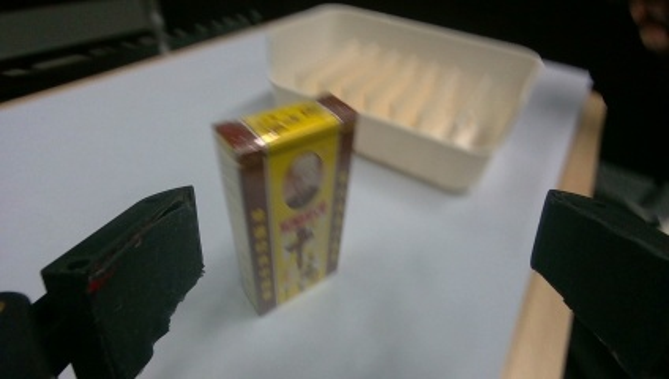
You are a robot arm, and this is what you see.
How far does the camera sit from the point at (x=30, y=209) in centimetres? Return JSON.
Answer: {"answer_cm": 25.4}
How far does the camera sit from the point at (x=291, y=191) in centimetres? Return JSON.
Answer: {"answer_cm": 15.7}
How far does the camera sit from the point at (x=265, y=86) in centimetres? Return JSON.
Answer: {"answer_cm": 43.6}
